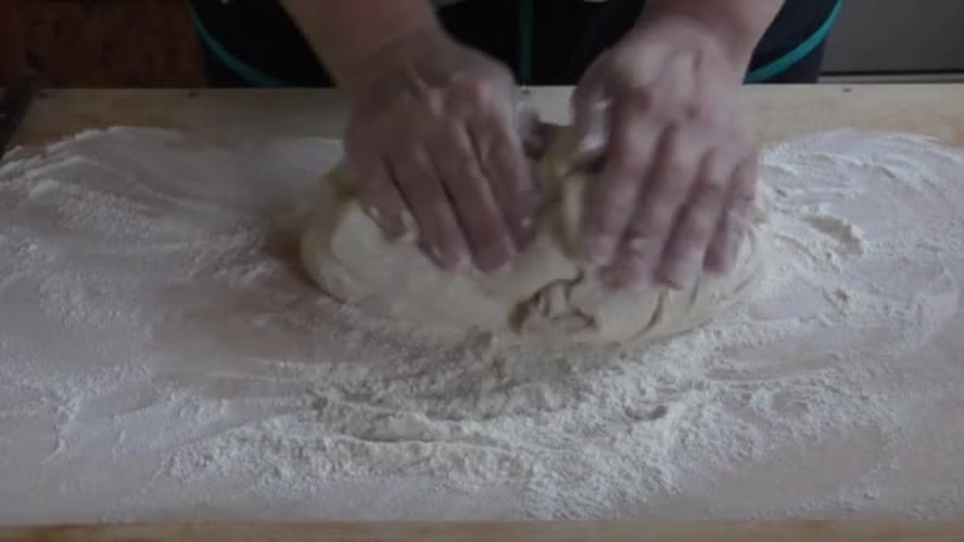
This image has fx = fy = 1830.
Checking the dough at x=511, y=289 against the point at x=895, y=103, the one with less depth is the dough at x=511, y=289.
The point at x=367, y=35 has a depth from the camera of 1.22 meters.
In camera coordinates, the point at x=468, y=197 has a depth of 1.16 meters.
Going straight from the dough at x=511, y=289 to the point at x=468, y=197 covers 0.07 meters.
The point at x=37, y=268 sits 1.25 meters from the camera.
